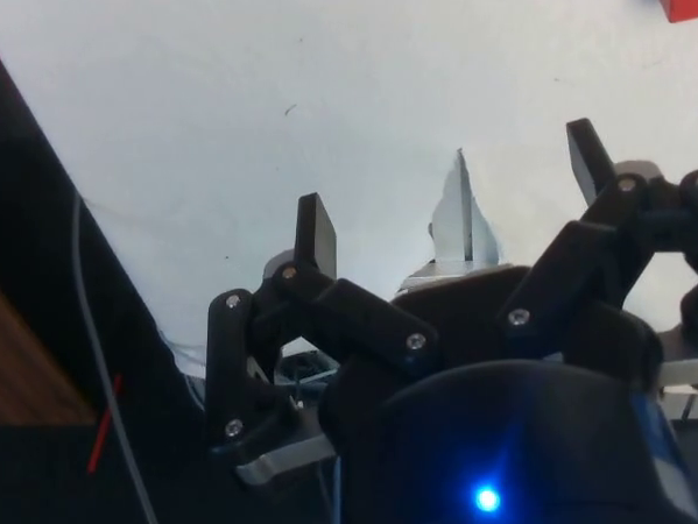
- distance the surface at x=430, y=245 and the surface at x=506, y=36
A: 34 centimeters B: 24 centimeters
- B: 24 centimeters
- How far into the scene is the surface at x=385, y=5, counting from the camera?
A: 19 centimeters B: 27 centimeters C: 39 centimeters D: 54 centimeters
- D: 54 centimeters
- Is it the case that the surface at x=506, y=36 lies farther from the camera than the surface at x=430, y=245?
A: No B: Yes
- A: No
- At what distance from the camera does the surface at x=90, y=72 appear?
A: 61 centimeters B: 132 centimeters C: 28 centimeters
- A: 61 centimeters
- Which would the camera see as farther away: the surface at x=379, y=233 or the surface at x=457, y=93?
A: the surface at x=457, y=93 B: the surface at x=379, y=233
- B: the surface at x=379, y=233
